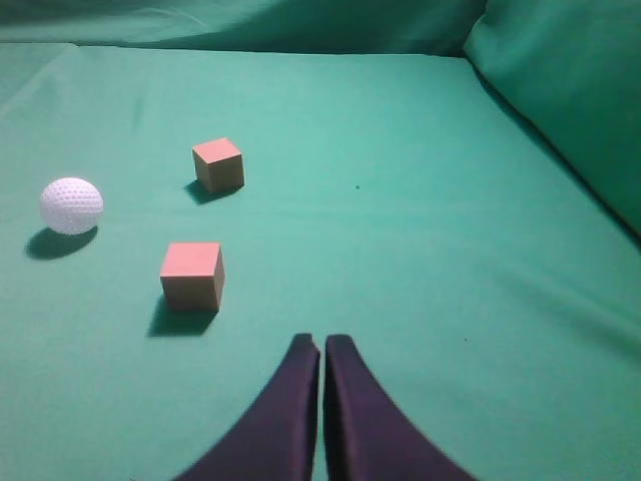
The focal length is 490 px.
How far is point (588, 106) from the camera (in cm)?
41.9
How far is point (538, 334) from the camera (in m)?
0.28
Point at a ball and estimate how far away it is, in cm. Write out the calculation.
Pixel: (71, 205)
Edge pixels: (72, 177), (72, 234)
Apparent span = 234 - 177 = 57 px
True span ≈ 3.8 cm
Depth = focal length × true span / apparent span = 490 × 3.8 / 57 = 32.7 cm
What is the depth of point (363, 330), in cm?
28.4
